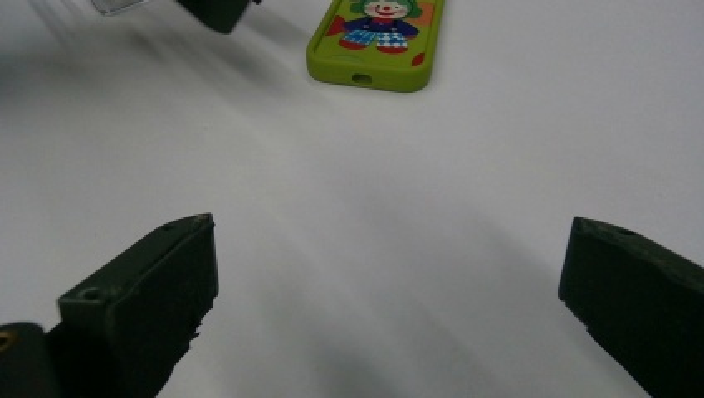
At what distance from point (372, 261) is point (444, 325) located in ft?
0.122

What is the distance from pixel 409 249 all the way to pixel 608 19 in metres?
0.234

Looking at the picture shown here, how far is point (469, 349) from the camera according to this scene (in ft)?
0.421

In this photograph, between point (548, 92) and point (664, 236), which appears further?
point (548, 92)

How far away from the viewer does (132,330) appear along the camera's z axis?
0.192 feet

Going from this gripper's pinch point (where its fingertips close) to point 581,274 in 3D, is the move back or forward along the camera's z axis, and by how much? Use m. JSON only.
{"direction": "back", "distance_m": 0.031}

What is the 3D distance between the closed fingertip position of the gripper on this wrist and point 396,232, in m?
0.047

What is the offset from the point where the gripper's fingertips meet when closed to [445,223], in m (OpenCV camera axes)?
(0.032, 0.004, 0.047)

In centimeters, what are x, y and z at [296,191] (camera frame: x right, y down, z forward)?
(-2.6, -0.3, 17.2)

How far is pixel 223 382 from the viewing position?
126 millimetres

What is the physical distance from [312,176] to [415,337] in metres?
0.088

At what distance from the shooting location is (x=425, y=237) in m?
0.155

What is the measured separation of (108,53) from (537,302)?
0.980 ft

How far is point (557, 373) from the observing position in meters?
0.122

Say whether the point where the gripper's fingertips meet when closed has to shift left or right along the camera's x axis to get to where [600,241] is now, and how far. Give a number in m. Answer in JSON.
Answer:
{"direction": "right", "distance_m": 0.044}

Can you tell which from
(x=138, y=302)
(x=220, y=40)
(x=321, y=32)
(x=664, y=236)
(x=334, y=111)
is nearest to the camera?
(x=138, y=302)

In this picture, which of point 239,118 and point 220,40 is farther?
point 220,40

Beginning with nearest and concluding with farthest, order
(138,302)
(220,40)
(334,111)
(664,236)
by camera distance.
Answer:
(138,302)
(664,236)
(334,111)
(220,40)

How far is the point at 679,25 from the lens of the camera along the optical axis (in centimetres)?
24.0

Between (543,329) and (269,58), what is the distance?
8.45 inches

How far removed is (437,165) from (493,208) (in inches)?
1.34

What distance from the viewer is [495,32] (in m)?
0.244

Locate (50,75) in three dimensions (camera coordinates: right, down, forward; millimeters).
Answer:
(-199, -82, 237)

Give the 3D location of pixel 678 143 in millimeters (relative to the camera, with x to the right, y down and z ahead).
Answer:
(164, -28, 180)

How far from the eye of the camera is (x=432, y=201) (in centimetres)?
16.6

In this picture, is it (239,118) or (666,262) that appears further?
(239,118)

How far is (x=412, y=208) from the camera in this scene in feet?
0.539
